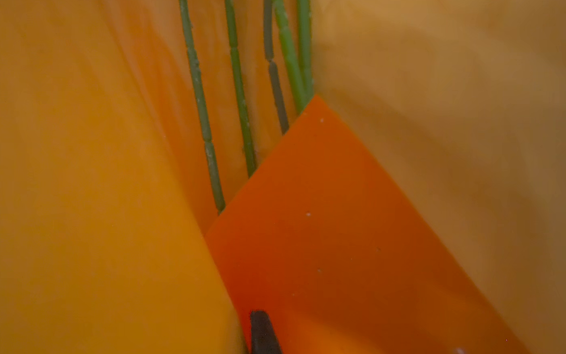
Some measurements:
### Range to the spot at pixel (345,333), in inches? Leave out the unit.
4.0

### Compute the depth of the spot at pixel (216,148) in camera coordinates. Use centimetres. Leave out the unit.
15.6

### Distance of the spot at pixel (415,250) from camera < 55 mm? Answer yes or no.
no

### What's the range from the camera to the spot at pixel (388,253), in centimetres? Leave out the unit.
10.1

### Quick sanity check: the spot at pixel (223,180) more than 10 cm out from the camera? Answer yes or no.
yes

